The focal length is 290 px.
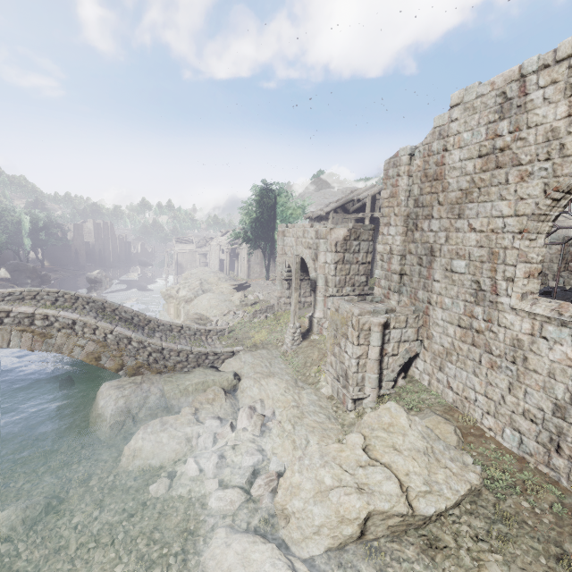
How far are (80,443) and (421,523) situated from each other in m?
11.6

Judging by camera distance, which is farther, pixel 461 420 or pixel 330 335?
pixel 330 335

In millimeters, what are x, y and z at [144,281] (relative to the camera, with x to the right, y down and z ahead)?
(-30199, -857, 60969)

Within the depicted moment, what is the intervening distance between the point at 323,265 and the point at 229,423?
909 cm

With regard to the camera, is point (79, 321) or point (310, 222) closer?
point (79, 321)

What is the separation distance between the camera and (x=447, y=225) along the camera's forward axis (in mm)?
9188

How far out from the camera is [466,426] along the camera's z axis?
27.4ft

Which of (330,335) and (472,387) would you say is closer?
(472,387)

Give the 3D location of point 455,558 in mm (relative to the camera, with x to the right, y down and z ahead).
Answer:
(3363, 5405, 5680)

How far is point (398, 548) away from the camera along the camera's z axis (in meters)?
6.04

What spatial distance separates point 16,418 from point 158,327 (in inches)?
276

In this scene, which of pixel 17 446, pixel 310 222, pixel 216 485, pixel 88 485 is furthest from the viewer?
pixel 310 222

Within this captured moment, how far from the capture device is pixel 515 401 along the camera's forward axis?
24.2ft

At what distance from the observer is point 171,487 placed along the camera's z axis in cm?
851

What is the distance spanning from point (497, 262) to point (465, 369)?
3.34 m

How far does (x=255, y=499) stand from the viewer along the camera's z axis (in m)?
7.75

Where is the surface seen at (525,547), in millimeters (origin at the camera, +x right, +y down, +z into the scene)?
(4694, 5113, 5594)

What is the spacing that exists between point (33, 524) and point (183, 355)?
7.35 metres

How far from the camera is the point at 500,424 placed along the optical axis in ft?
25.3

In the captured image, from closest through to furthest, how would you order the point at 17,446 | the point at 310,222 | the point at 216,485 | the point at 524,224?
the point at 524,224
the point at 216,485
the point at 17,446
the point at 310,222

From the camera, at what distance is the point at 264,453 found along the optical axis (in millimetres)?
9141

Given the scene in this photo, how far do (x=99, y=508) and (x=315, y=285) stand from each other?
1264cm

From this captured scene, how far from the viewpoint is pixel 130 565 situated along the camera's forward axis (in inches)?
258
